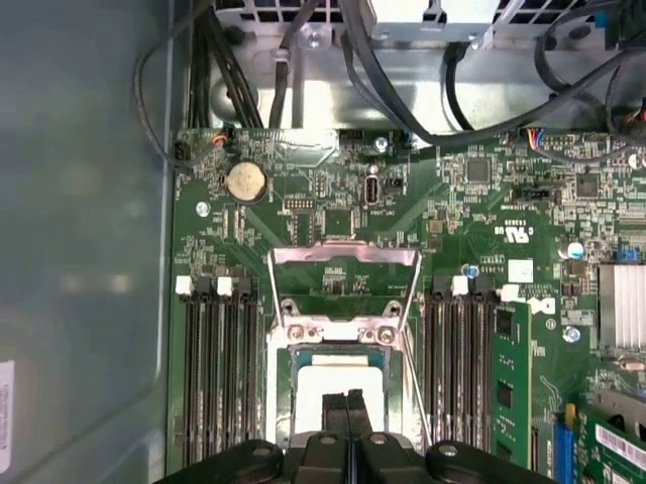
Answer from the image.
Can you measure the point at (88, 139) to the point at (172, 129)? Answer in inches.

2.9in

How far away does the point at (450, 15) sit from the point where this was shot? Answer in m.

0.133m

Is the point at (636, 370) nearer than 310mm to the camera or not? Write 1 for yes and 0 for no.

1

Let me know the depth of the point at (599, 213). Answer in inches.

8.3in

